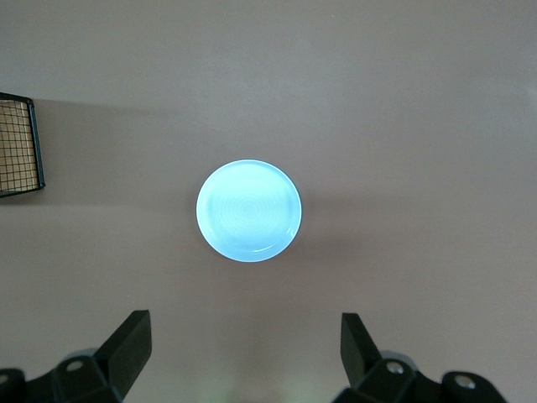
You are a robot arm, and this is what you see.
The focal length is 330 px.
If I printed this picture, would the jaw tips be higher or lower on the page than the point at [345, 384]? The jaw tips are higher in the picture.
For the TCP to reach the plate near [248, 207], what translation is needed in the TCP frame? The fingertips need to go 2.5 cm left, 0.1 cm up and 43.1 cm forward.
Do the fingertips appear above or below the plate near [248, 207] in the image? The fingertips appear below the plate near [248, 207] in the image.
